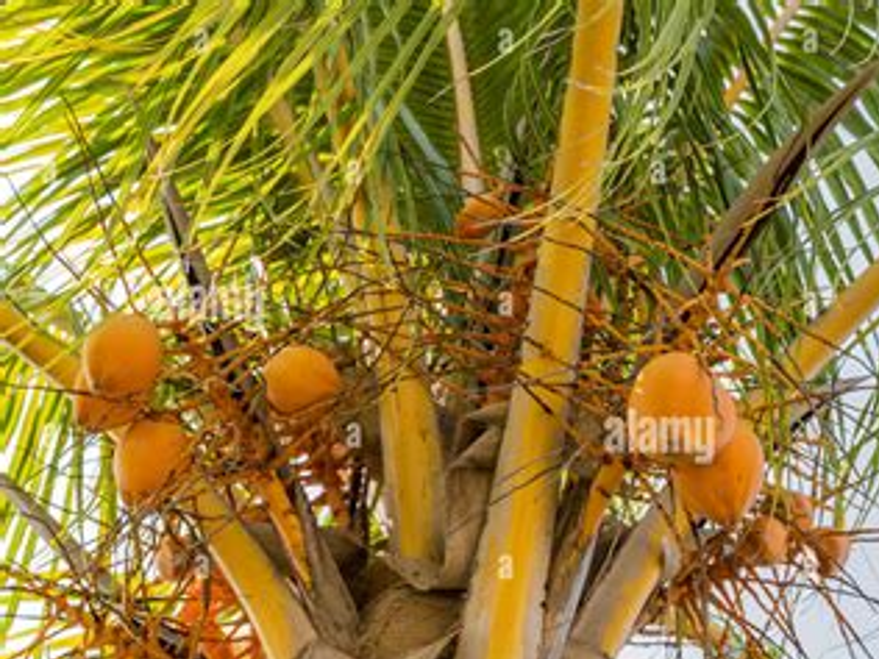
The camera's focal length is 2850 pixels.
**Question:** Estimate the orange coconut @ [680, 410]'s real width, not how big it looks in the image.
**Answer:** Approximately 0.18 m

